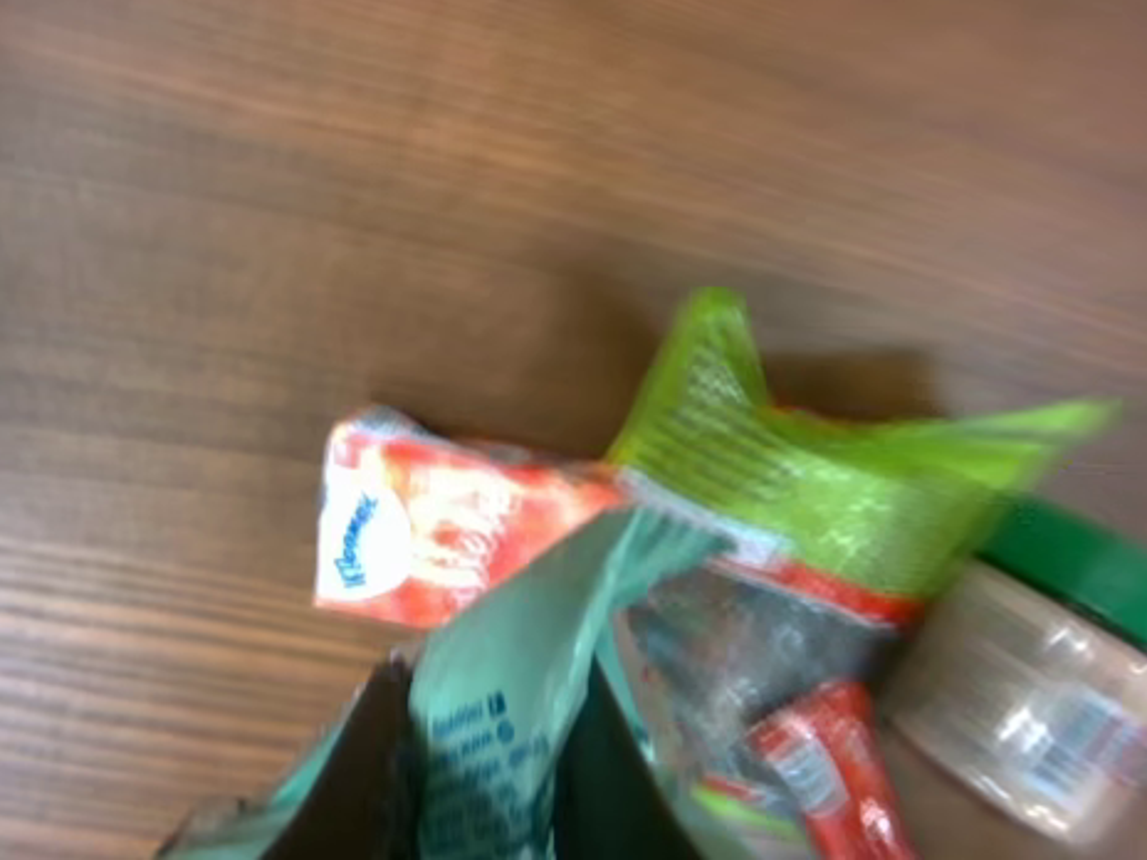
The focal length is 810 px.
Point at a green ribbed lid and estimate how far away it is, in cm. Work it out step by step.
Location: (1101, 574)
Edges: (1100, 619), (1142, 546)
Apparent span = √((1142 − 1100)² + (619 − 546)²) = 84 px
True span ≈ 2.4 cm
Depth = focal length × true span ÷ apparent span = 810 × 2.4 ÷ 84 = 23.1 cm
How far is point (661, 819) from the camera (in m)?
0.059
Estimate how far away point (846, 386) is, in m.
0.252
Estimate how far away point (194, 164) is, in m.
0.206
